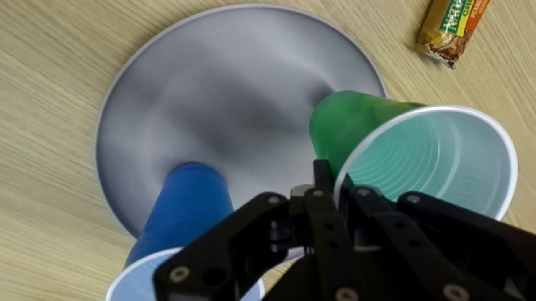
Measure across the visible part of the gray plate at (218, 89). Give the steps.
True span: about 23.7 cm
Opposite edges: (96, 145), (374, 68)
Apparent span = sqrt((374 - 96)^2 + (145 - 68)^2) = 288 px
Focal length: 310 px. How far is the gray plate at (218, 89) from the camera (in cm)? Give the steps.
Depth = focal length * true span / apparent span = 310 * 23.7 / 288 = 25.5 cm
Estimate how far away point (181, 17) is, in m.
0.226
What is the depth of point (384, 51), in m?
0.277
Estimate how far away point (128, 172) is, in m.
0.262
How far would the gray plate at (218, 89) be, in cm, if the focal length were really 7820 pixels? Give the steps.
Depth = focal length * true span / apparent span = 7820 * 23.7 / 288 = 643.5 cm
